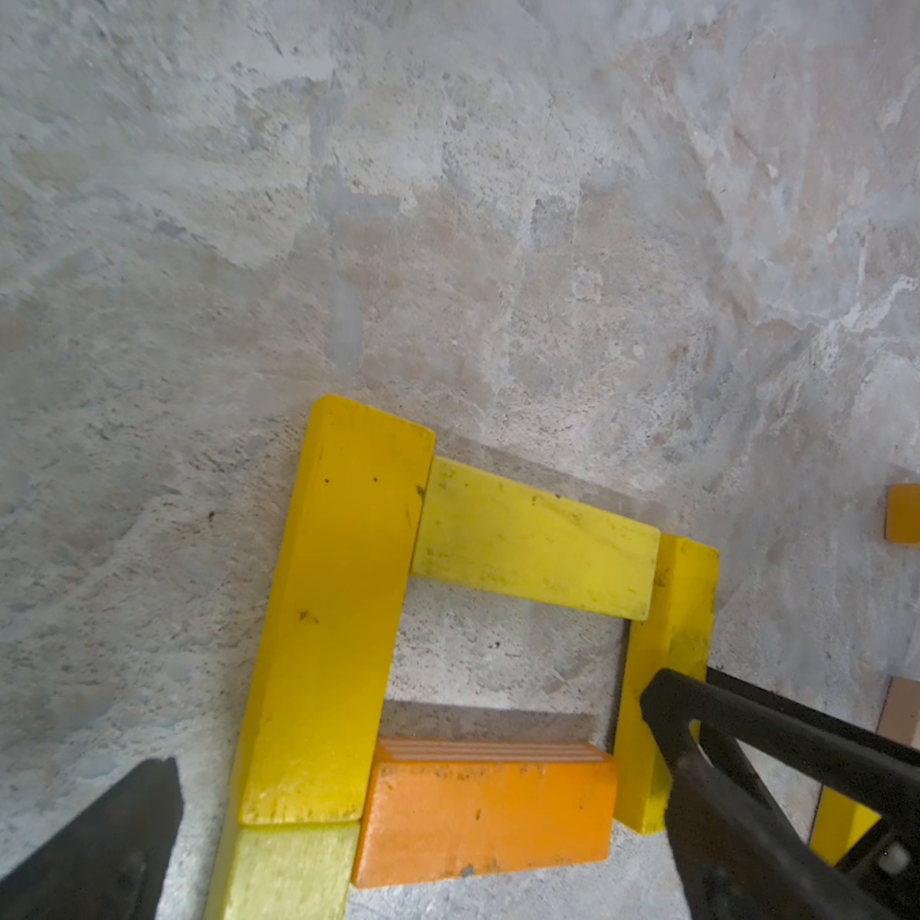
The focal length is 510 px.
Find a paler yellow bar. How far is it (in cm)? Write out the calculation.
Position in the image: (507, 538)
Edge pixels: (526, 598), (550, 493)
Size in pixels = sqrt((550 - 526)**2 + (598 - 493)**2) = 108 px
Real size ~ 2.8 cm
Distance from the camera = focal length * real size / size in pixels = 510 * 2.8 / 108 = 13.2 cm
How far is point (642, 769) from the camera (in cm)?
16.0
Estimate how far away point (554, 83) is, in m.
0.163
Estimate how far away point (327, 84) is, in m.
0.128
